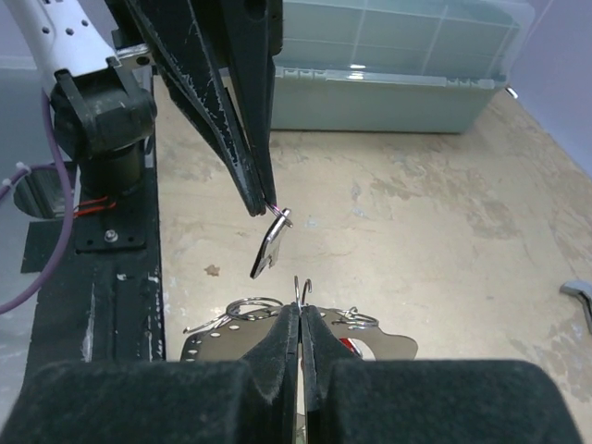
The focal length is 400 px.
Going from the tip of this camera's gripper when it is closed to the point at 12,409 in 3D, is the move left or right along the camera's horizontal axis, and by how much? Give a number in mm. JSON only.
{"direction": "left", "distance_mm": 24}

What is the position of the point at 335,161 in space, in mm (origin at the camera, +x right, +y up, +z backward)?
(58, 89, -592)

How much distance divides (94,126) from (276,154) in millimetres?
265

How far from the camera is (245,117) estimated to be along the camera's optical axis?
0.522 feet

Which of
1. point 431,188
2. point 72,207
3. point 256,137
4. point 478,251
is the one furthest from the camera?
point 431,188

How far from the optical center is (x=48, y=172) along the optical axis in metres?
0.483

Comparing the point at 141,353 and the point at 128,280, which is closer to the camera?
the point at 141,353

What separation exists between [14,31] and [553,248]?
83.7 cm

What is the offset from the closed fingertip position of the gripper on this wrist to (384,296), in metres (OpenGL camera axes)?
(0.098, -0.056, -0.304)

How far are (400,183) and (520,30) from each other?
270 mm

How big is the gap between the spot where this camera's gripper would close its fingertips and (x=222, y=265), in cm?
30.9

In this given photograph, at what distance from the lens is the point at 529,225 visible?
571mm

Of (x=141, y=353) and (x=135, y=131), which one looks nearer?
(x=141, y=353)

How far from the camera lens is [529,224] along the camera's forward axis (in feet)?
1.882

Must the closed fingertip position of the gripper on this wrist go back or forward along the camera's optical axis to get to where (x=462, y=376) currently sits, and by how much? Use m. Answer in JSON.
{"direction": "back", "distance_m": 0.115}

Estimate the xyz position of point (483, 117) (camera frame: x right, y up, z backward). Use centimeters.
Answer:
(35.5, 19.9, -75.0)

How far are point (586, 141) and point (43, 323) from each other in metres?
0.869

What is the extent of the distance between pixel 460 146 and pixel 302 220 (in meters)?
0.342

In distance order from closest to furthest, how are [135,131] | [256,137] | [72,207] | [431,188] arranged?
[256,137], [72,207], [135,131], [431,188]

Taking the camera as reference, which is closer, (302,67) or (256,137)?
(256,137)

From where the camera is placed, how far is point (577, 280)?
496mm

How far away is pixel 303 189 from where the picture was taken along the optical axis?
54.4 cm

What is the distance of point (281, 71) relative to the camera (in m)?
0.518

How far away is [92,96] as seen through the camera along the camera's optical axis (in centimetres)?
36.8

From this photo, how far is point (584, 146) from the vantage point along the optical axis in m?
0.716

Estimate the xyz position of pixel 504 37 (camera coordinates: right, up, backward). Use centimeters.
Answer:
(29.4, 26.0, -55.7)

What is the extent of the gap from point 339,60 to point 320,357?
510 millimetres
